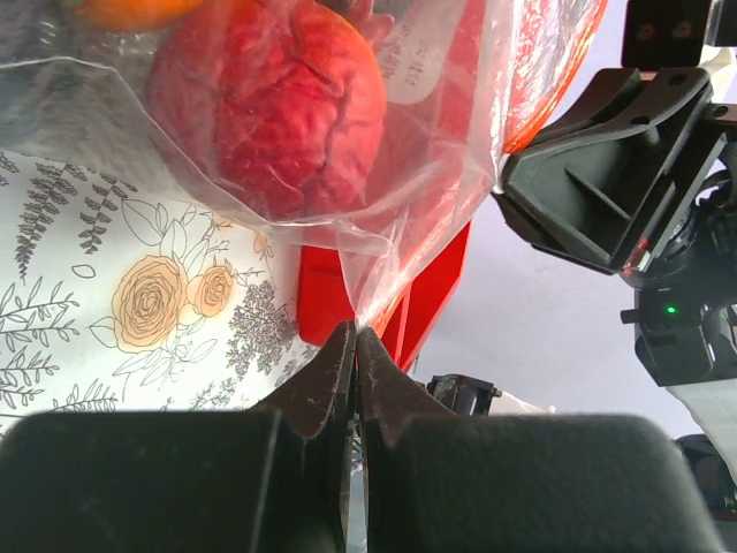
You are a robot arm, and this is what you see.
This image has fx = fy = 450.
Q: Work out how far the surface at (151, 474) is from the surface at (578, 166). Answer in centimeters. Tell me briefly.
A: About 21.2 cm.
Q: Would you say the surface at (727, 130) sits under 30 cm away from the camera? Return a boolean.
A: true
Q: Give me the range from the camera to the surface at (90, 239). Answer in centimeters. Tell me briefly.
A: 15.0 cm or so.
Q: Is the camera more than 7 cm away from the surface at (162, 434)? Return a boolean.
A: false
Q: How far off is the surface at (253, 60) from whoever took this picture (centimeters)? Answer in a sentence.
A: I'd estimate 12.8 cm.
Q: What depth does the camera see the surface at (578, 166) at (centimeters)? Tell me briefly.
A: 19.9 cm.
